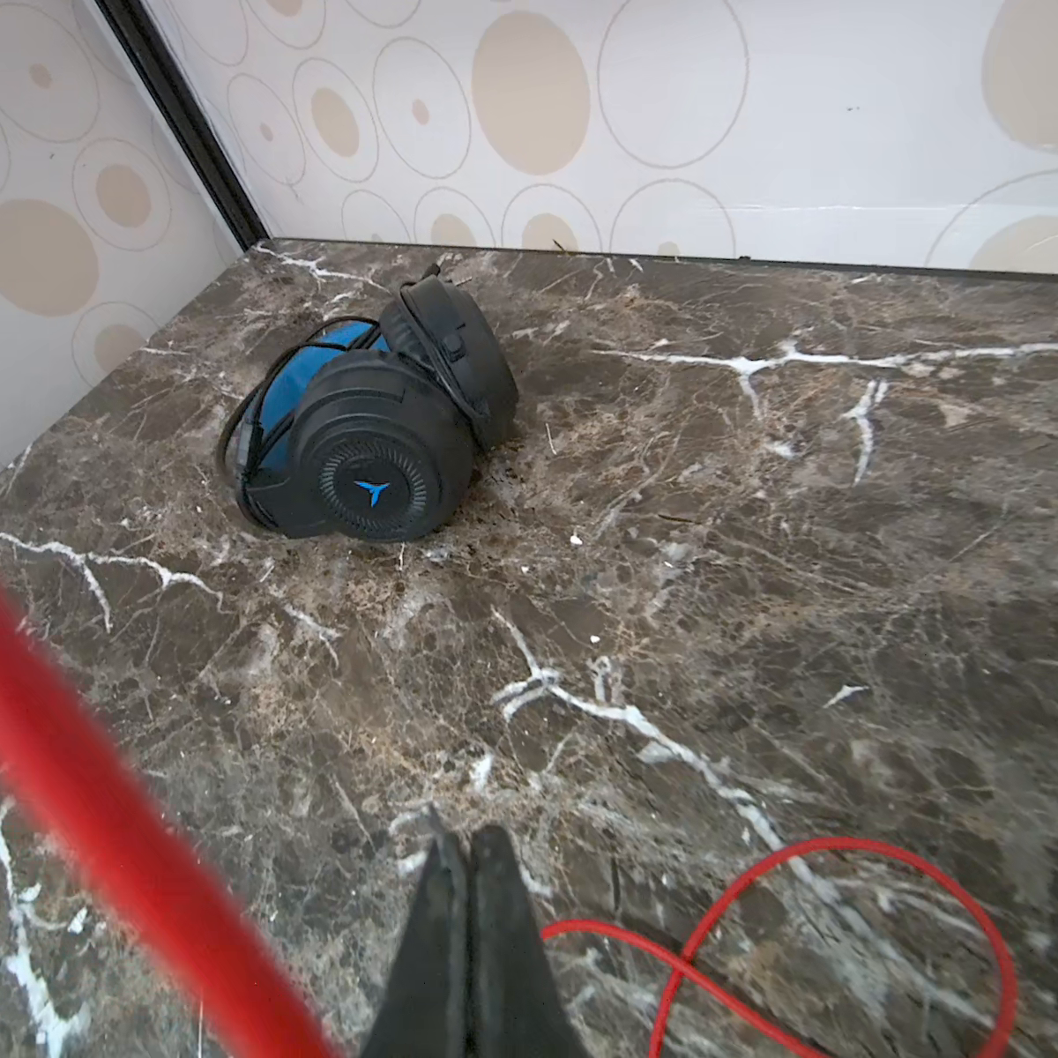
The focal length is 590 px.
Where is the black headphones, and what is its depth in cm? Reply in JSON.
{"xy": [369, 416], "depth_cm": 28.8}
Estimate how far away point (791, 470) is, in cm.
30.4
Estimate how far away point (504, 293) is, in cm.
48.3
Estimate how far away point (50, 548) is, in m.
0.473
